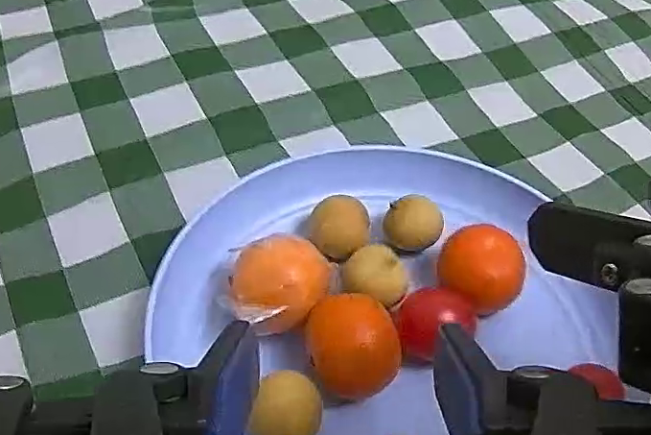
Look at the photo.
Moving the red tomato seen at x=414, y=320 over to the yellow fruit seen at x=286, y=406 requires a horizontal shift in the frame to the left.
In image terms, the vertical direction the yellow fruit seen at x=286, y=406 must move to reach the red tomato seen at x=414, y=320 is up.
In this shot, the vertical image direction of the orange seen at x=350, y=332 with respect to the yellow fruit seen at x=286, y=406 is up.
